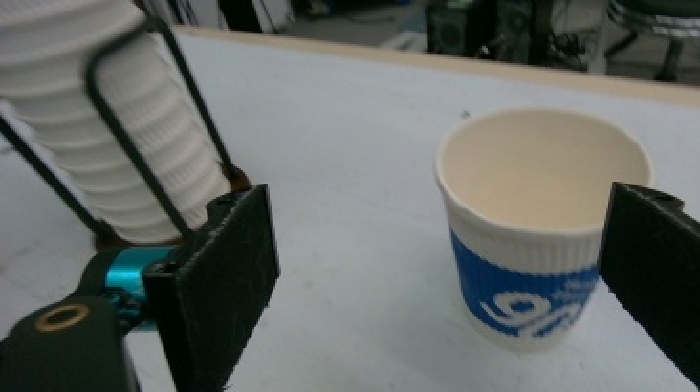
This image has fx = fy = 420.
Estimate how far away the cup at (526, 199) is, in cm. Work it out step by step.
Real size ≈ 10.0 cm
Edge pixels: (467, 309), (573, 114)
Size in the image = √((573 − 467)² + (309 − 114)²) = 222 px
Distance from the camera = focal length × real size ÷ size in the image = 420 × 10.0 ÷ 222 = 18.9 cm
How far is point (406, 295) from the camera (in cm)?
22.6
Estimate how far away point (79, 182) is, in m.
0.229
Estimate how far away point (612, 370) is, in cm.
18.4
